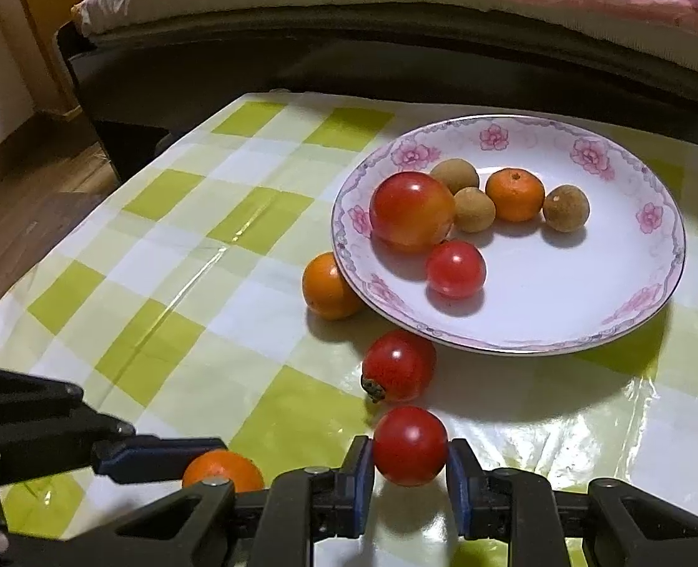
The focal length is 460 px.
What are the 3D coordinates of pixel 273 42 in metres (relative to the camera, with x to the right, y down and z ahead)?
(-0.081, -0.242, 0.416)

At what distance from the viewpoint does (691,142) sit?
9.49 inches

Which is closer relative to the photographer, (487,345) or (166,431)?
(487,345)

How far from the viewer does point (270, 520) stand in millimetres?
73

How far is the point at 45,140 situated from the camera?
129.4cm

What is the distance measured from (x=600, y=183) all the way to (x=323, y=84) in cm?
28.1

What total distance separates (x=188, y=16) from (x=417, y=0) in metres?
0.330

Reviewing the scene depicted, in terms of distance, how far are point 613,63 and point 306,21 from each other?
0.277m

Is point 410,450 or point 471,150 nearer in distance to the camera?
point 410,450

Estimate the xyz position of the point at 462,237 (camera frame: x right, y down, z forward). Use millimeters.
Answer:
(61, -26, 249)

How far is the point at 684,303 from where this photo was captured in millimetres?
196

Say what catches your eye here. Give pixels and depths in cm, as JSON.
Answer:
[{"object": "white flowered plate", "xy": [584, 300], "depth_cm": 20.5}, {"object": "big tomato", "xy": [411, 211], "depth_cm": 22.2}, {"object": "loose tangerine", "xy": [330, 287], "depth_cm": 22.2}, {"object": "loose tomato", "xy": [399, 363], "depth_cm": 18.6}, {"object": "small tomato", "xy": [455, 269], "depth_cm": 21.0}, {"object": "red cherry tomato", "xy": [409, 443], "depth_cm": 13.0}]

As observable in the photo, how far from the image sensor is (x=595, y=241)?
22.7cm

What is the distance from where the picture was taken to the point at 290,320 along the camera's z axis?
9.62 inches

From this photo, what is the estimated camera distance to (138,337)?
258 mm

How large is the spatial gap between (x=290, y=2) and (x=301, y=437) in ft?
1.279

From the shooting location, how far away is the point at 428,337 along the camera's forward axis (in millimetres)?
179
